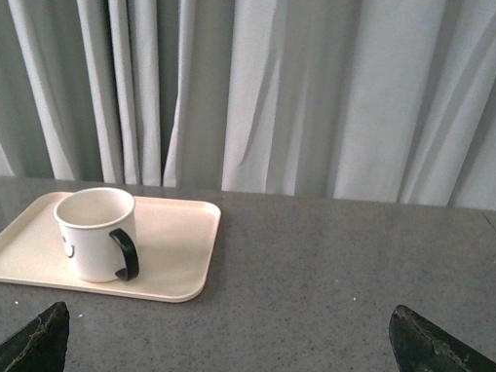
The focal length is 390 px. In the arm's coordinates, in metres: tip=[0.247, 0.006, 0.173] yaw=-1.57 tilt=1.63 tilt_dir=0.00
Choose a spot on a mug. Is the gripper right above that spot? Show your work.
Mug: at (86, 239)
Where the gripper would land: below the picture
Error right in the picture ≈ -0.134 m
Error up in the picture ≈ 0.295 m
Picture right, in the arm's axes = (cos(yaw), sin(yaw)) = (cos(-1.57), sin(-1.57)) = (0.001, -1.000)
Picture up, in the arm's axes = (-sin(yaw), cos(yaw)) = (1.000, 0.001)
Move = error right × picture right + error up × picture up = -0.134 × (0.001, -1.000) + 0.295 × (1.000, 0.001) = (0.295, 0.134) m
Target = tip + move = (0.247, 0.006) + (0.295, 0.134) = (0.542, 0.140) m
Length of the move = √(0.295² + 0.134²) = 0.324 m
Lined up (within 0.02 m)? 0.324 ≥ 0.02, so no
